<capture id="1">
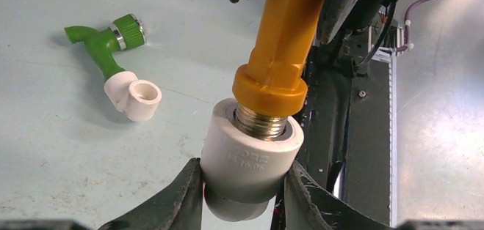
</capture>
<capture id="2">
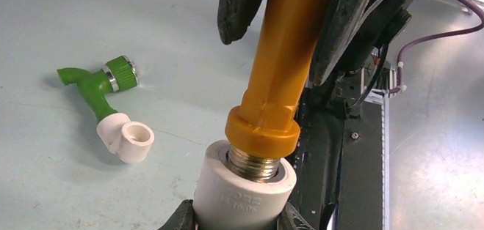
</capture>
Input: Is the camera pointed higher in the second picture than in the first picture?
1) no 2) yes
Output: 2
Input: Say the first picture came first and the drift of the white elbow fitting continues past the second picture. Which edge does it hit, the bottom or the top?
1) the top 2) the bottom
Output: 2
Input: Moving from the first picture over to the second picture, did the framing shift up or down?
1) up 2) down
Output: 1
